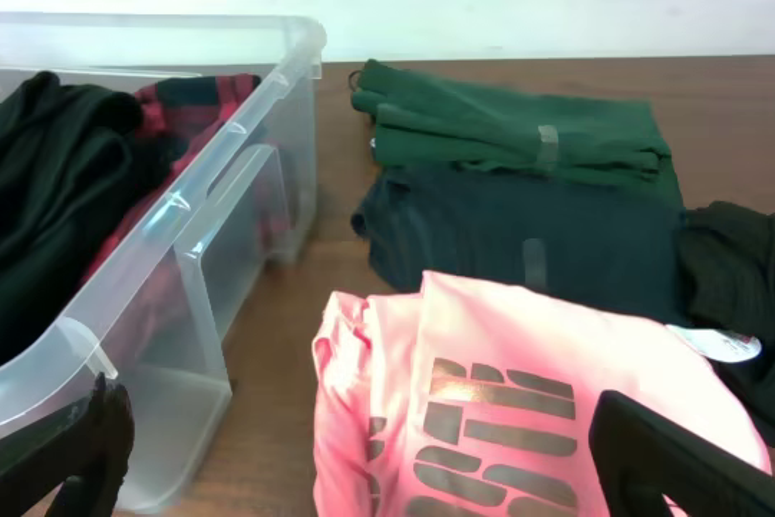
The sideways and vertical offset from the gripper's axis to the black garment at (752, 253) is 8.5 inches to the right and 1.3 inches down.
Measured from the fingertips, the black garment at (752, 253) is 10.7 inches away.
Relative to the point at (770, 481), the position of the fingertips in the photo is higher.
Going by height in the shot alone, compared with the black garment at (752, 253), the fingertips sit lower.
